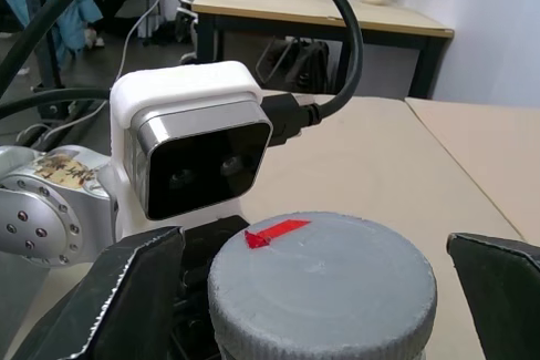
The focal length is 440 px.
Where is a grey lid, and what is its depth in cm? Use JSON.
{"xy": [329, 306], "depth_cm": 7.9}
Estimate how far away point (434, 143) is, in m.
0.578
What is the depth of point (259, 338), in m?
0.073
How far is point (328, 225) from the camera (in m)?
0.103
